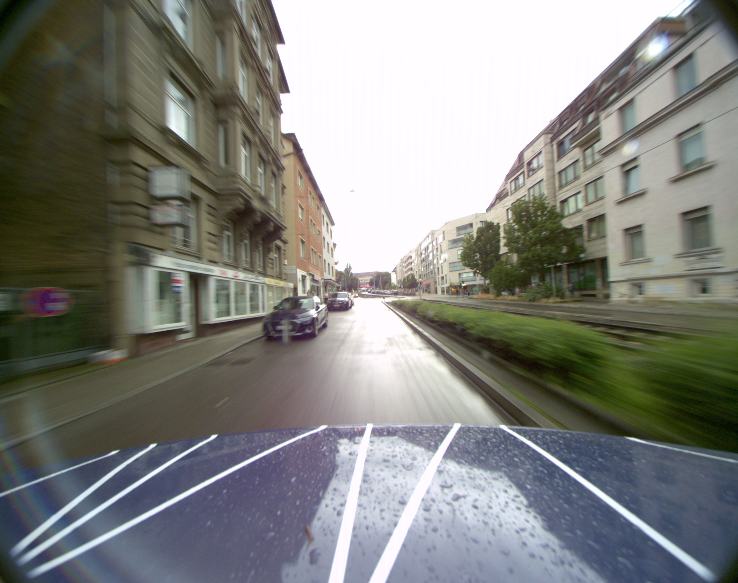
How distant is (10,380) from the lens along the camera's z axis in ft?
15.2

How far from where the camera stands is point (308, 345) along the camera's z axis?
8317mm

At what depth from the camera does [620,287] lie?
58.2ft

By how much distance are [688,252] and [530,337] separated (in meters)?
18.0

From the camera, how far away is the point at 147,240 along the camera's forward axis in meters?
6.81

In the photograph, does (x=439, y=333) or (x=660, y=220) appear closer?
(x=439, y=333)

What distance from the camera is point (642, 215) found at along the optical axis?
634 inches

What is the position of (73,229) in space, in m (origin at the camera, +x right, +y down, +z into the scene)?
(-7.34, -1.60, 6.39)

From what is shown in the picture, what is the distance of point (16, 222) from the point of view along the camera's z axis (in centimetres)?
639

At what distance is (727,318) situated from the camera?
1152 cm

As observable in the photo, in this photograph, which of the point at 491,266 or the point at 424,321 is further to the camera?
the point at 491,266

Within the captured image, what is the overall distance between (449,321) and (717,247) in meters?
16.2

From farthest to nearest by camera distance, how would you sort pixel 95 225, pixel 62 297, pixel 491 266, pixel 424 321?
pixel 491 266, pixel 424 321, pixel 95 225, pixel 62 297

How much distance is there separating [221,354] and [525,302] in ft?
89.7

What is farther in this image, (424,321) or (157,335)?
(424,321)

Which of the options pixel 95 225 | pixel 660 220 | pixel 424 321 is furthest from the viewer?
pixel 660 220

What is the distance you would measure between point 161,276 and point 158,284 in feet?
1.70

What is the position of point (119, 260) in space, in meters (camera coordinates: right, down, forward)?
(-6.00, -0.81, 6.20)

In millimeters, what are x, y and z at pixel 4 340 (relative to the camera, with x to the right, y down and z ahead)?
(-7205, 895, 5098)

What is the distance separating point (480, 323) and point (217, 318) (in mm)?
9125

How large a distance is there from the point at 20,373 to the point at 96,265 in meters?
2.71

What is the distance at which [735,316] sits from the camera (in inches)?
467

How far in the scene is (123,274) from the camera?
20.5 feet
